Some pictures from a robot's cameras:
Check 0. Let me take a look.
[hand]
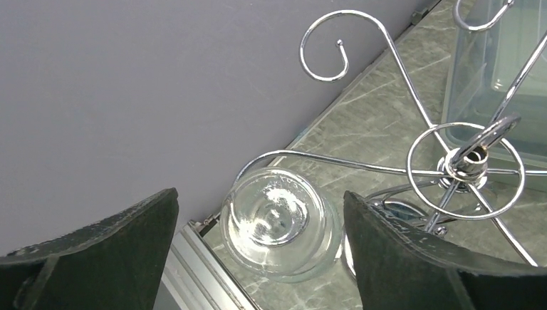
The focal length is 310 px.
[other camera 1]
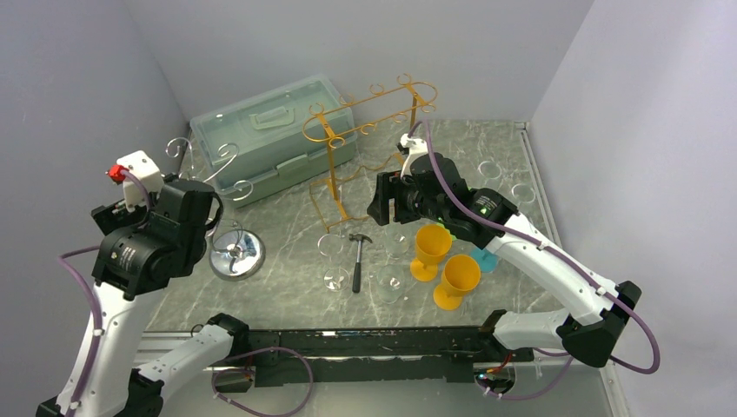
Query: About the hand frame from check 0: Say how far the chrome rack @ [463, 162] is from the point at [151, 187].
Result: Around 0.356 m.
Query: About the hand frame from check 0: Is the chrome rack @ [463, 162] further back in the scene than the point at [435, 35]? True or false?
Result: False.
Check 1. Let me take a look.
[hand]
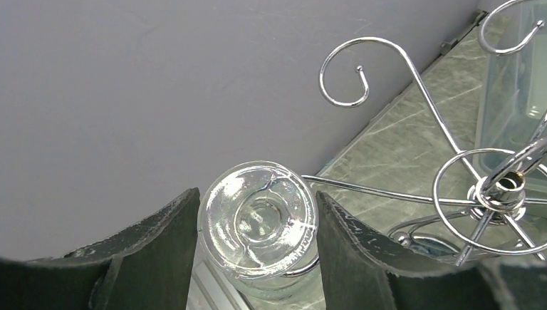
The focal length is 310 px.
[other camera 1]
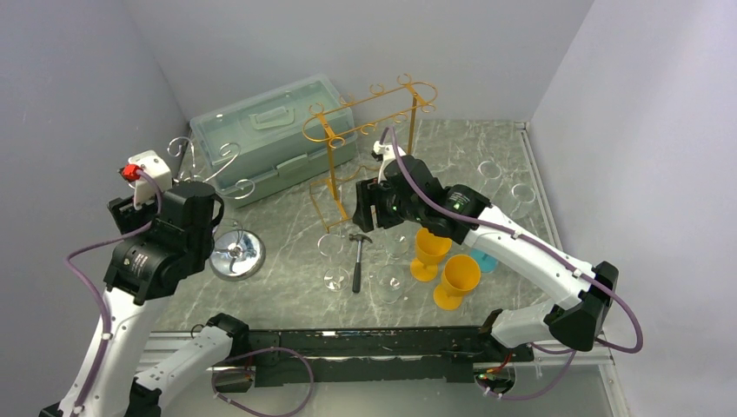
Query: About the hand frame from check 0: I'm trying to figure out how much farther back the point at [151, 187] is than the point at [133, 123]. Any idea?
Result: Around 0.081 m.
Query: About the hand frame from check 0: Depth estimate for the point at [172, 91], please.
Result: Around 0.328 m.
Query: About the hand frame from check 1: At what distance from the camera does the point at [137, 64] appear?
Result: Around 0.263 m.
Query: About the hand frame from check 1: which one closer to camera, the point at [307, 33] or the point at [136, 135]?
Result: The point at [136, 135].
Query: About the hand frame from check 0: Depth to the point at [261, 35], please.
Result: Around 0.364 m.
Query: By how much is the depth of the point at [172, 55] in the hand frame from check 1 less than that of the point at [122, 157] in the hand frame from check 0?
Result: 0.058 m.
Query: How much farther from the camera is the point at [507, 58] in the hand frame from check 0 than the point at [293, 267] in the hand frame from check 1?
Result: 0.170 m.
